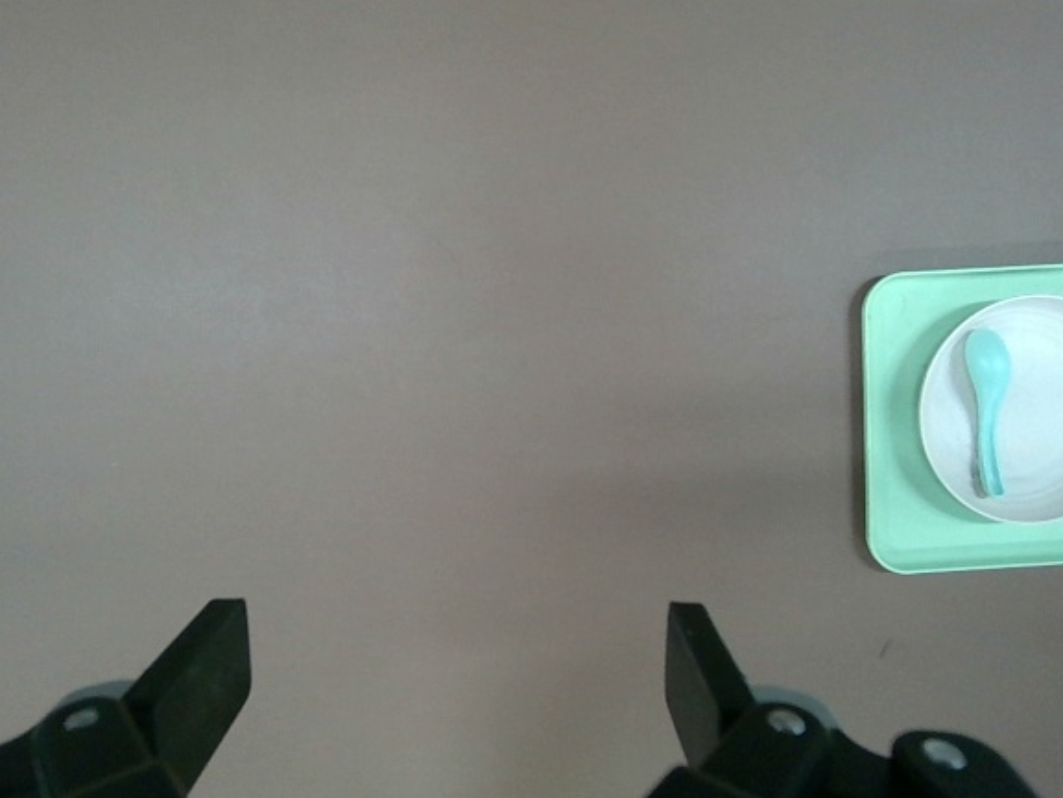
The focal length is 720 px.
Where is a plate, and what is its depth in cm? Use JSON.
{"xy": [1039, 326], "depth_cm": 61.1}
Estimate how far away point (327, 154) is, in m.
0.603
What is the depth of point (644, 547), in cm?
63.0
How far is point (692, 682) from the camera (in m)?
0.127
